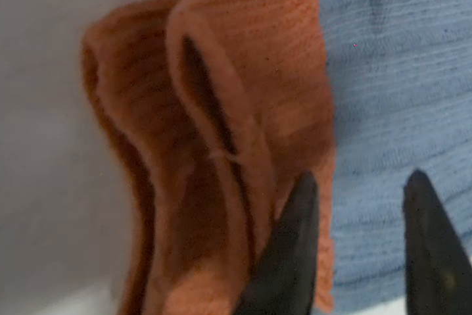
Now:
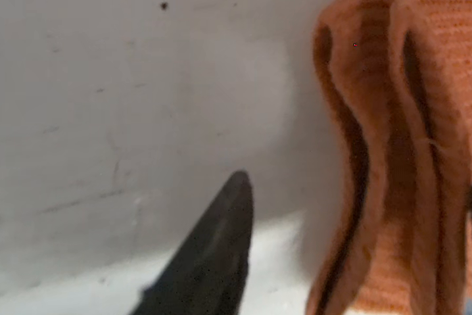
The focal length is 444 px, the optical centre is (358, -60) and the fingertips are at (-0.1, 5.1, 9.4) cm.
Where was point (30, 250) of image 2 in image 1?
out of view
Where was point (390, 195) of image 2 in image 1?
[193, 215]
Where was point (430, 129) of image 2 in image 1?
[225, 138]
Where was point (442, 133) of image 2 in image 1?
[236, 139]
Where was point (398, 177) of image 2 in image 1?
[206, 192]
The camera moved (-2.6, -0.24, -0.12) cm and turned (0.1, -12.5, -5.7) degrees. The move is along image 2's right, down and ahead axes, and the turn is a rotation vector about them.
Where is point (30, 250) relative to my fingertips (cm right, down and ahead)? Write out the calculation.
In image 1: out of view, so can't triangulate
Estimated depth ≈ 9.8 cm
Right of the camera ≈ -7.3 cm
Down from the camera ≈ 6.4 cm
Offset = (right, down, depth) − fingertips = (-7.3, 6.4, 9.8) − (-0.1, 5.1, 9.4) = (-7.2, 1.3, 0.4) cm
Between the fingers? no
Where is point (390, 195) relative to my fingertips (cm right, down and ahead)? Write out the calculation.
In image 1: (193, 215)
Lens distortion: small
With the camera's turn undone = (193, 215) rotated by (-0.1, 12.5, 5.7) degrees = (272, 188)
Parallax in x = 272 − 390 = -118 px
Pixels from centre = 272 − 358 = -86 px
Depth = (focal length × move right − pixels from centre × move ahead) ÷ parallax = (444 × (-2.6) − (-86) × (-0.12)) ÷ (-118) = (-1154.4 − 10.32) ÷ (-118) = -1164.72 ÷ (-118) = 9.9 cm
Right of the camera ≈ 0.7 cm
Down from the camera ≈ 5.3 cm
Offset = (right, down, depth) − fingertips = (0.7, 5.3, 9.9) − (-0.1, 5.1, 9.4) = (0.8, 0.2, 0.5) cm
Between the fingers? yes
